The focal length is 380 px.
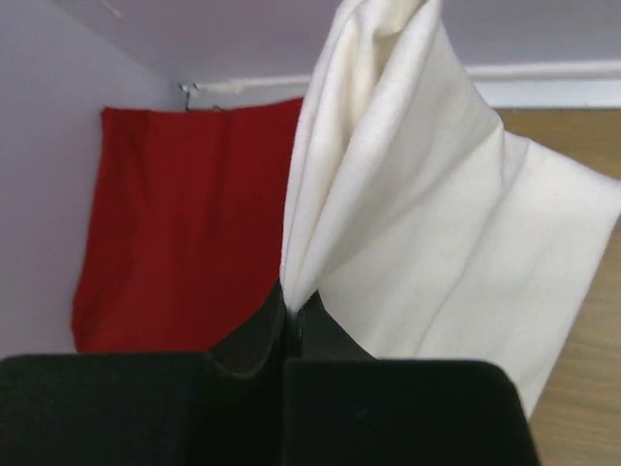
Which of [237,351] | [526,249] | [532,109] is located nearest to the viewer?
[237,351]

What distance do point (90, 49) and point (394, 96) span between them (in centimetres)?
31.2

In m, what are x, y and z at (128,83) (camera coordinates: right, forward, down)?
(-0.172, 0.351, -0.144)

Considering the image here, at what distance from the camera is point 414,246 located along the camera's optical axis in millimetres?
189

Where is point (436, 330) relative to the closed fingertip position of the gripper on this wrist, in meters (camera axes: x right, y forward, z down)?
(0.073, 0.057, 0.032)

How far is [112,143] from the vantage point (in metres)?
0.326

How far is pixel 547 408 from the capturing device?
247 mm

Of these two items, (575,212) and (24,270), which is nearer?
(575,212)

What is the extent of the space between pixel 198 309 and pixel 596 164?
0.294 meters

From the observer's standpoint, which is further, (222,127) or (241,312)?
(222,127)

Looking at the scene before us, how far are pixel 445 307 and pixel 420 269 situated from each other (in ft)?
0.107

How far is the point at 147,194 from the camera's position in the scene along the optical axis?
32.0cm

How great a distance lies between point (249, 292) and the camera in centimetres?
27.3

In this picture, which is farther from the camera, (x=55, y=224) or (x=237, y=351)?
(x=55, y=224)

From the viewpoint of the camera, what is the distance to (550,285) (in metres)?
0.224

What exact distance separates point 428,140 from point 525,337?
0.138 meters

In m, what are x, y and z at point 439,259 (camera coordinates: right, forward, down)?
(0.065, 0.196, 0.011)

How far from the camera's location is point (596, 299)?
24.4 centimetres

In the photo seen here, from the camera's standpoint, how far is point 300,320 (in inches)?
3.90

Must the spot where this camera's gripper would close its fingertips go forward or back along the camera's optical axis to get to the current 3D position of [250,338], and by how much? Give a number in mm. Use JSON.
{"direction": "back", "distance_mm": 62}

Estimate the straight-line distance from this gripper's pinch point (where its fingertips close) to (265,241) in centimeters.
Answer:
12.9

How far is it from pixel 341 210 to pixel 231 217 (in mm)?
189

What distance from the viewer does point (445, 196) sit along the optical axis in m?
0.192

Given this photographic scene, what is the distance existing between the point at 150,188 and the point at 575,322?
0.333 metres

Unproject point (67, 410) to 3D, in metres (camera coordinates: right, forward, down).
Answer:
(-0.020, 0.031, 0.014)

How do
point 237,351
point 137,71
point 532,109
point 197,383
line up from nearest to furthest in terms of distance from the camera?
1. point 197,383
2. point 237,351
3. point 532,109
4. point 137,71

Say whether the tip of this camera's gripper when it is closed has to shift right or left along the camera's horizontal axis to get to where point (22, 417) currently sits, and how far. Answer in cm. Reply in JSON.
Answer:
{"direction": "left", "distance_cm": 1.7}
